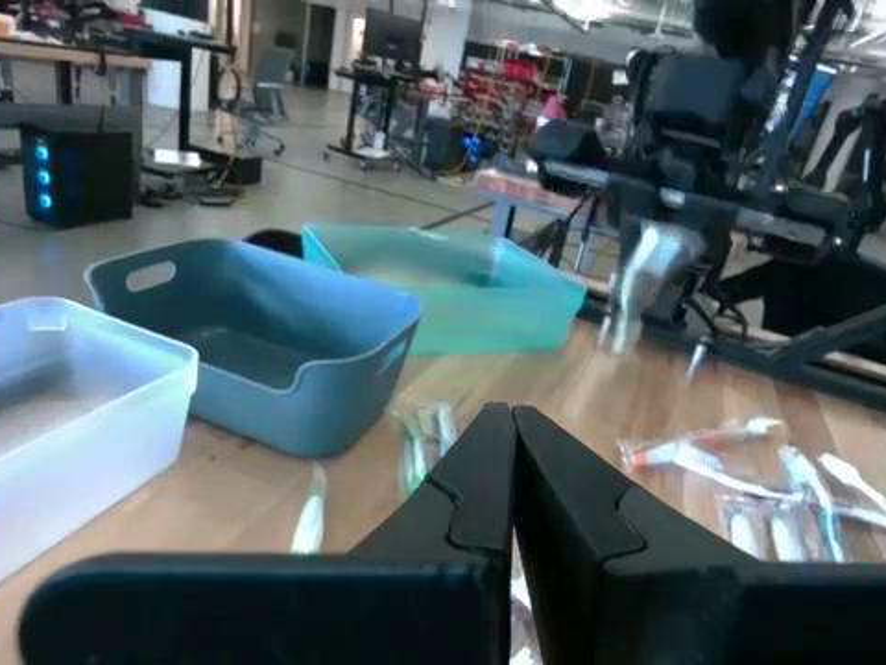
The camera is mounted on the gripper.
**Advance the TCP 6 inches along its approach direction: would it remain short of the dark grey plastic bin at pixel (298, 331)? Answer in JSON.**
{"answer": true}

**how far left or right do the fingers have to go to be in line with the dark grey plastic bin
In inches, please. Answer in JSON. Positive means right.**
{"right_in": -5.5}

